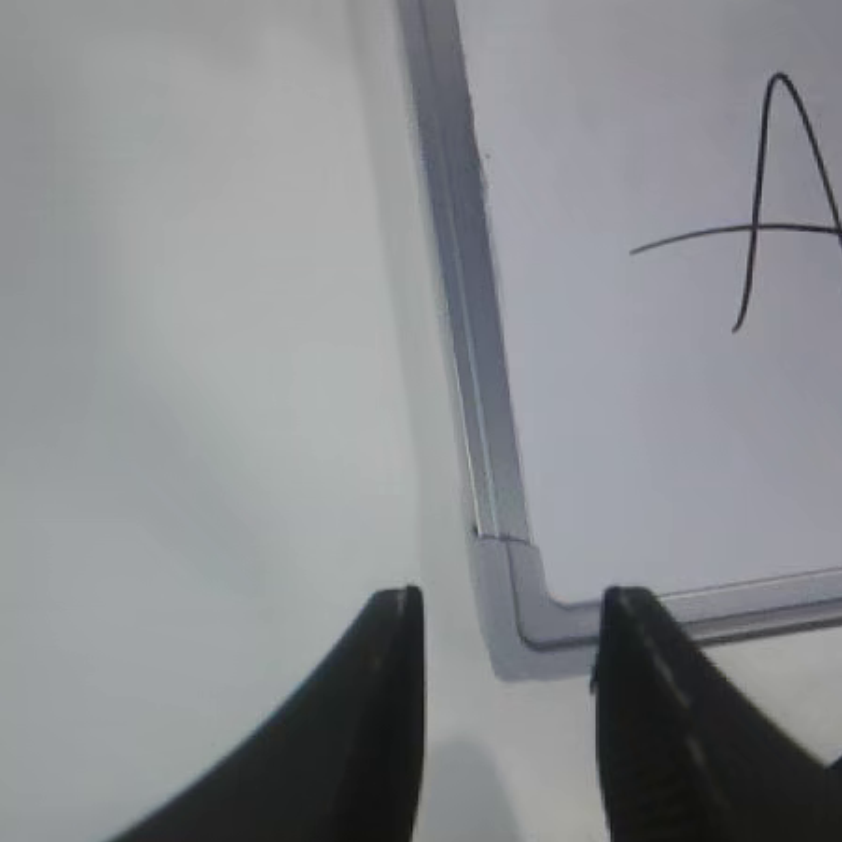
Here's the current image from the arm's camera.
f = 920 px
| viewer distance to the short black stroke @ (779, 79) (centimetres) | 29.1 |
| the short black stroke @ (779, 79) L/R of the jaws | right |
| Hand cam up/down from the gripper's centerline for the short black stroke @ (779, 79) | up |
